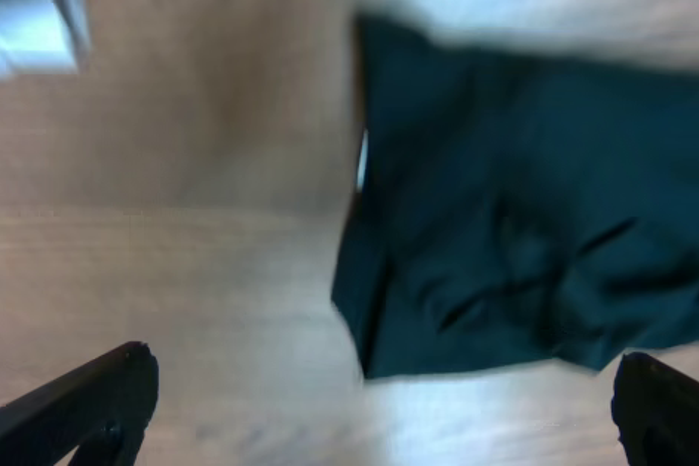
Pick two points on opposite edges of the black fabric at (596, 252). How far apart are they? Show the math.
True span ≈ 18.0 cm
Opposite edges: (596, 63), (596, 367)
Span in the image = 367 - 63 = 304 px
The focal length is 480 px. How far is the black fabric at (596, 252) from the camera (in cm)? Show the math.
Depth = focal length * true span / span in the image = 480 * 18.0 / 304 = 28.4 cm
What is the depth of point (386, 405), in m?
0.328
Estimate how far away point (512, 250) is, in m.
0.280
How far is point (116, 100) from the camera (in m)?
0.254
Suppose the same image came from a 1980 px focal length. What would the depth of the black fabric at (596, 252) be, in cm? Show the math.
Depth = focal length * true span / span in the image = 1980 * 18.0 / 304 = 117.2 cm
